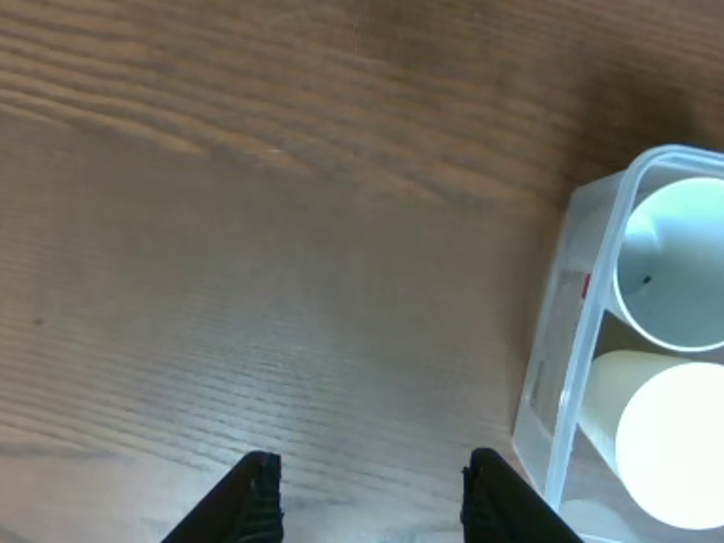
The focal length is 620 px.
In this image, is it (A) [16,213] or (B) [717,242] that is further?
(A) [16,213]

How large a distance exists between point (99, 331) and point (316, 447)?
5.61 inches

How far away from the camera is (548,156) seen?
1.173 ft

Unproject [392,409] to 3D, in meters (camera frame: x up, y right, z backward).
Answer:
(-0.081, 0.018, -0.365)

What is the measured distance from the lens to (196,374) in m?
0.359

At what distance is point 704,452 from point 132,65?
0.352 metres

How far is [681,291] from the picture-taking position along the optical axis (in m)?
0.327

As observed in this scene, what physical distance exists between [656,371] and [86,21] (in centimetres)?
34.8

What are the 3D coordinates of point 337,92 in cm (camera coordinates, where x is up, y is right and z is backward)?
(10.2, -1.4, -35.0)

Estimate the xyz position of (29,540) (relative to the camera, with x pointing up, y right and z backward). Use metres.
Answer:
(-0.159, -0.196, -0.362)

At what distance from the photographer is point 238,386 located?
1.182 feet

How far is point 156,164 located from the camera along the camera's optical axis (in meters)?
0.349

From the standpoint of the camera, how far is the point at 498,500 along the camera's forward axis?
7.5 centimetres

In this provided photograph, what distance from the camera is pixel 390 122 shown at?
1.157 ft

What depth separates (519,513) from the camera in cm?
7.1

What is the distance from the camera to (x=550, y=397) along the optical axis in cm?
29.8

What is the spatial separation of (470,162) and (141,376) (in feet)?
0.746

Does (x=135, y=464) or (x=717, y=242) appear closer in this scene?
(x=717, y=242)

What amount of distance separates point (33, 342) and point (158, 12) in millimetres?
202

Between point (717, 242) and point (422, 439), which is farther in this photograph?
point (422, 439)
